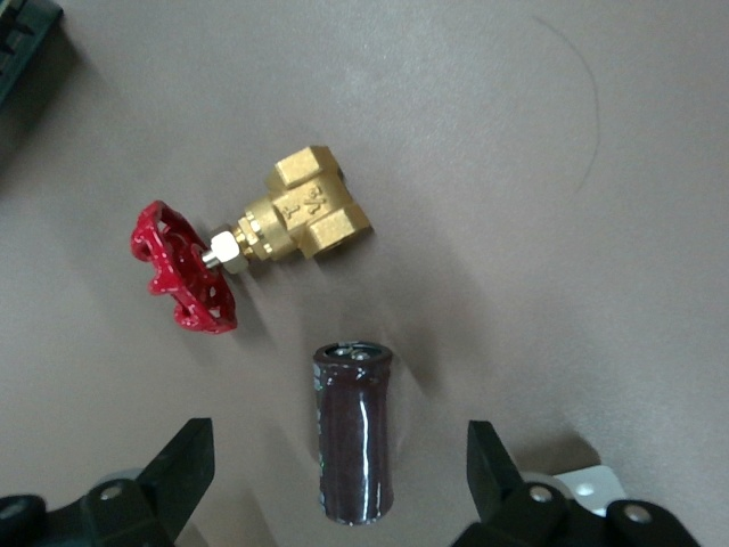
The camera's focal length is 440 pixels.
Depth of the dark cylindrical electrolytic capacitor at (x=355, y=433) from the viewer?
About 16 centimeters
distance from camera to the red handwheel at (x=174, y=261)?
About 14 centimeters
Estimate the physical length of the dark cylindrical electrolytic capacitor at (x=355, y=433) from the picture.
About 7 centimeters
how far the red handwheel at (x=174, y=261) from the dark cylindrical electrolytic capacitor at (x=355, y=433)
About 9 centimeters
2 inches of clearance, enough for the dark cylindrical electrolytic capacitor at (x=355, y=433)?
Yes
